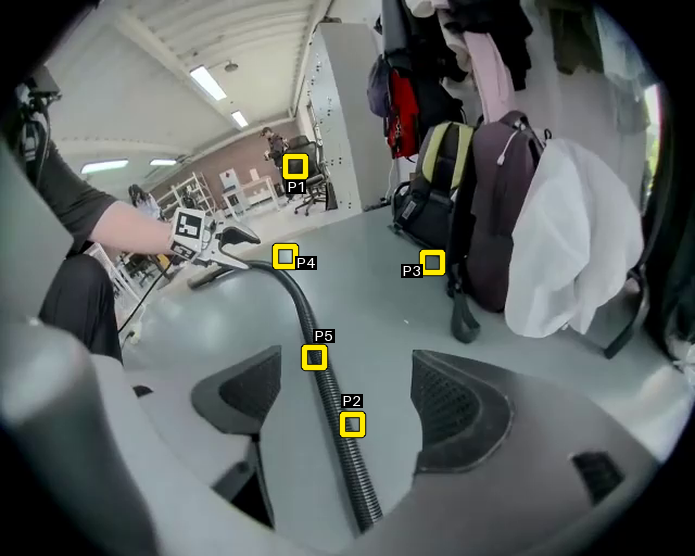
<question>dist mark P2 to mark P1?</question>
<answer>300.1 cm.</answer>
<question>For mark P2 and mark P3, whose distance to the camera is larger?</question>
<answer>Mark P3.</answer>
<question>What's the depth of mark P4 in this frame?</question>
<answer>74.9 cm.</answer>
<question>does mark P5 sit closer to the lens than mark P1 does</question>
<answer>Yes.</answer>
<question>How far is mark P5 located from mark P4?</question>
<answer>54.4 cm.</answer>
